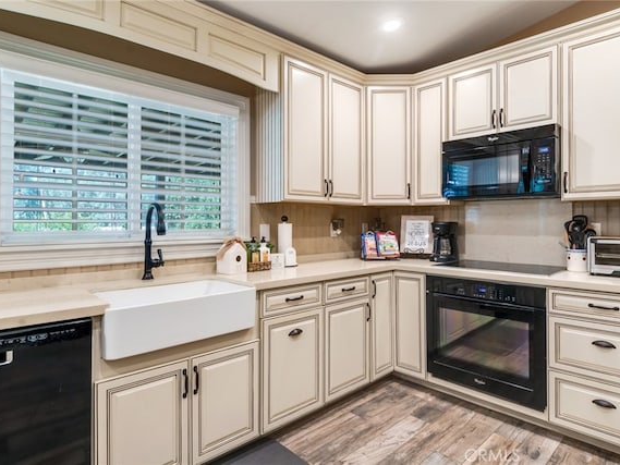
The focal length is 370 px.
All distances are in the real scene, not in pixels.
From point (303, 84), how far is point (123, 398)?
7.00 ft

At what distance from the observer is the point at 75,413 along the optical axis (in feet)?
4.77

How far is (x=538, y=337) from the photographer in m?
2.08

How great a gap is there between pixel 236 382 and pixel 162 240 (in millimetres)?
968

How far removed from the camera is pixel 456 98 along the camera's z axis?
8.91 ft

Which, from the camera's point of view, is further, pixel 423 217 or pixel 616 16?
pixel 423 217

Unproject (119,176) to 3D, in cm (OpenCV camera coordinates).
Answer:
(-108, -32, 214)

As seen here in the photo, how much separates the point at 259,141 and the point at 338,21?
0.96 metres

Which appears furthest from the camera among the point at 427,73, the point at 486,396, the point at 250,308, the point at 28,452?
the point at 427,73

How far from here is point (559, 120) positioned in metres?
2.25

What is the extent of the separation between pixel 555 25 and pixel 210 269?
9.82 feet

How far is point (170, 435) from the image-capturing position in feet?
5.52

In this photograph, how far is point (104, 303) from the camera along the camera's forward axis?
1.51 m

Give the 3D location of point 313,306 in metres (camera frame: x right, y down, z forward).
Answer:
(0.02, 0.45, 2.25)

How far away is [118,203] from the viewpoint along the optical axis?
7.03 ft

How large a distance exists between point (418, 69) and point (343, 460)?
3.07 meters

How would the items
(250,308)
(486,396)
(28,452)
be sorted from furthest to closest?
(486,396)
(250,308)
(28,452)

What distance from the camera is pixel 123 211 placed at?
2155 millimetres

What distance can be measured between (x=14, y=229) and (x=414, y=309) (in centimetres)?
240

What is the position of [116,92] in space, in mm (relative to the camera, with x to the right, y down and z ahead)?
(-1068, -777, 2081)

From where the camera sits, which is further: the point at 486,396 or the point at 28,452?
the point at 486,396

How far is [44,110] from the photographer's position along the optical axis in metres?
1.90

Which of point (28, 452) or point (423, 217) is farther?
point (423, 217)
